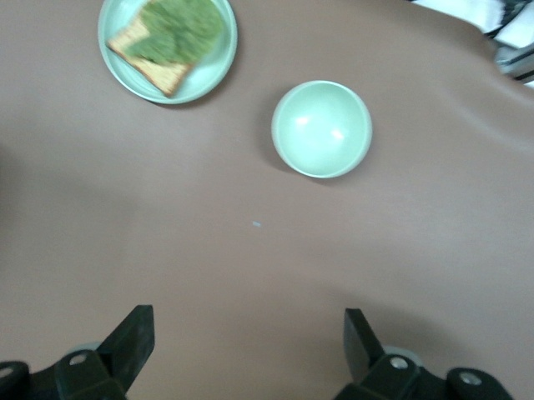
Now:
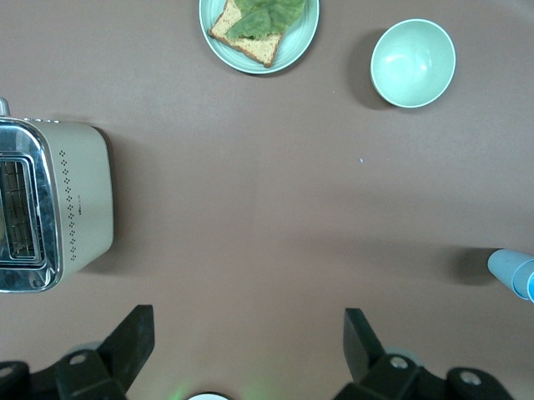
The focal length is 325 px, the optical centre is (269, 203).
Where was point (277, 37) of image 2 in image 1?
[183, 68]
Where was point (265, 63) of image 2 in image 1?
[164, 92]
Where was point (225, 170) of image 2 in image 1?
[97, 200]
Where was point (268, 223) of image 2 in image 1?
[134, 273]
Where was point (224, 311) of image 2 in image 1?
hidden
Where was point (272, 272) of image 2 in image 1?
hidden
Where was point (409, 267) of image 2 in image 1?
[291, 360]
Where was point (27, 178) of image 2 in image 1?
out of view
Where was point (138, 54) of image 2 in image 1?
[26, 48]
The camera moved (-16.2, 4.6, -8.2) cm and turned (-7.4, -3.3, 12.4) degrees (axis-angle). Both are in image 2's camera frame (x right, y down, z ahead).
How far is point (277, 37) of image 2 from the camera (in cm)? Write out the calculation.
In image 1: (183, 68)
Lens distortion: small
With the camera's turn undone = (183, 68) rotated by (7.4, 3.3, -12.4) degrees = (165, 40)
Parallax in x = 165 - 277 = -112 px
Pixels from centre = 165 - 269 = -104 px
Depth = (focal length × move right - pixels from centre × move ahead) / parallax = (325 × (-16.2) - (-104) × (-8.2)) / (-112) = (-5265 - 852.8) / (-112) = -6117.8 / (-112) = 54.6 cm
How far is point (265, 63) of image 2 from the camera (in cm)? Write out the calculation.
In image 1: (164, 92)
Lens distortion: small
With the camera's turn undone = (164, 92) rotated by (7.4, 3.3, -12.4) degrees = (153, 70)
Parallax in x = 153 - 265 = -112 px
Pixels from centre = 153 - 269 = -116 px
Depth = (focal length × move right - pixels from centre × move ahead) / parallax = (325 × (-16.2) - (-116) × (-8.2)) / (-112) = (-5265 - 951.2) / (-112) = -6216.2 / (-112) = 55.5 cm
